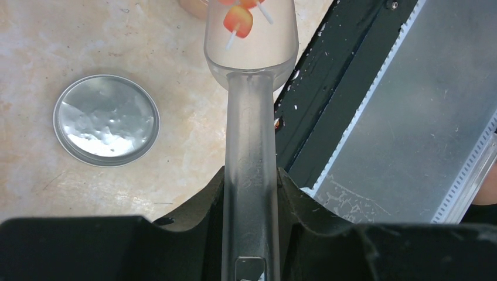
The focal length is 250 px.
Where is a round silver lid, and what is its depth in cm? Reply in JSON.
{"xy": [106, 112], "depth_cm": 23.4}
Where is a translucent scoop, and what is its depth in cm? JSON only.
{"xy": [251, 46], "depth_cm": 13.8}
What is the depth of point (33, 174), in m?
0.22
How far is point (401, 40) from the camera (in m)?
0.37
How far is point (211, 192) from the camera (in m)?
0.10
